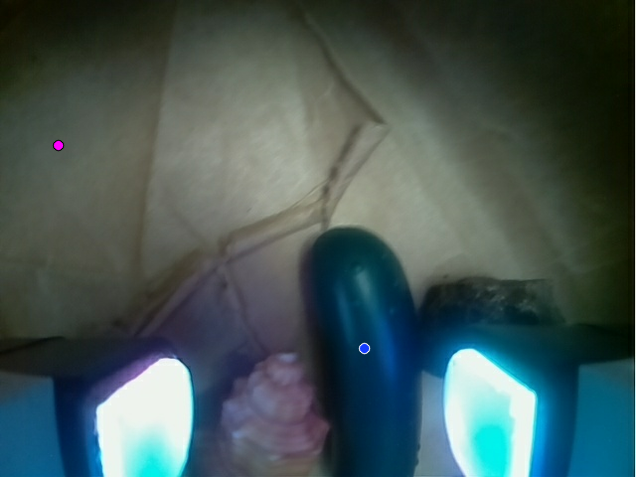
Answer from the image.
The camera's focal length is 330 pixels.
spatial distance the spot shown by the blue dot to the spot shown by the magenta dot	0.088m
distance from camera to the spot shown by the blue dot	0.072m
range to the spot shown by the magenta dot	0.077m
